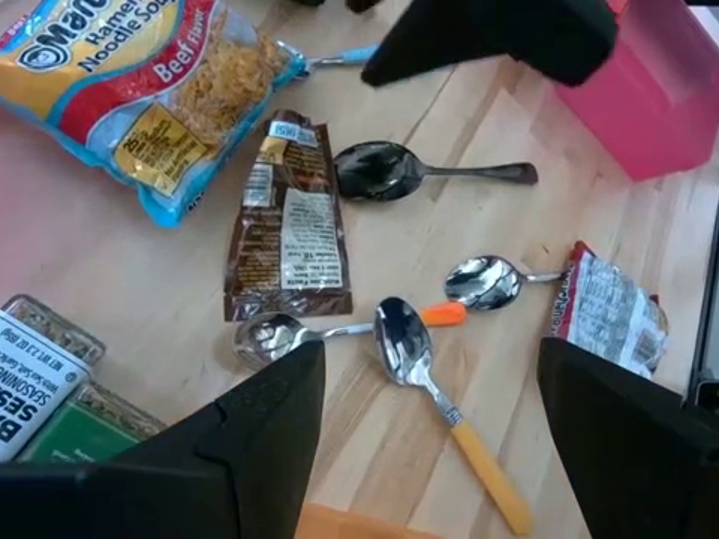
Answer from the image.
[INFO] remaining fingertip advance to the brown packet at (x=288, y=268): 18.2 cm
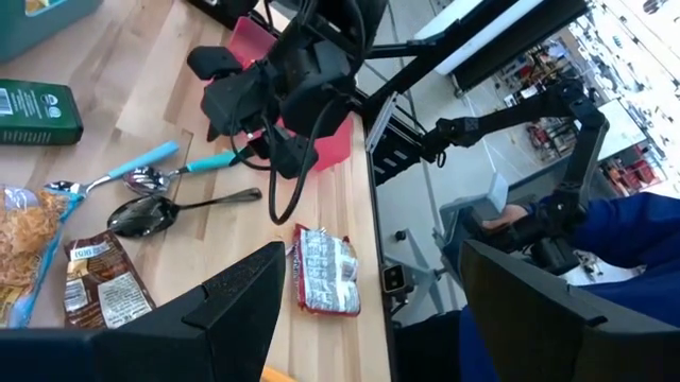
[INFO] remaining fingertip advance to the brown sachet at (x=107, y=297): 16.5 cm
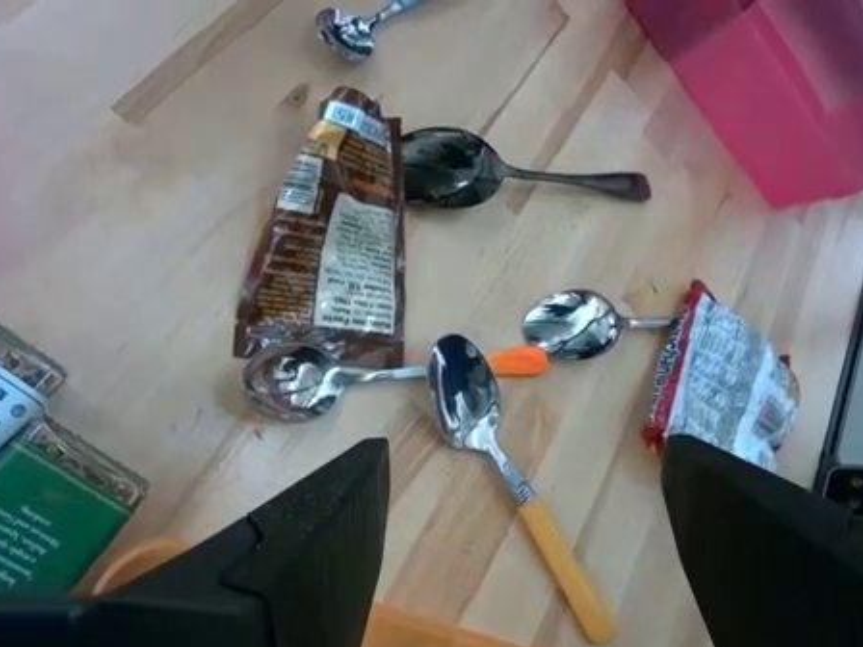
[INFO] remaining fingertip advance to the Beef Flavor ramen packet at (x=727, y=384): 26.6 cm
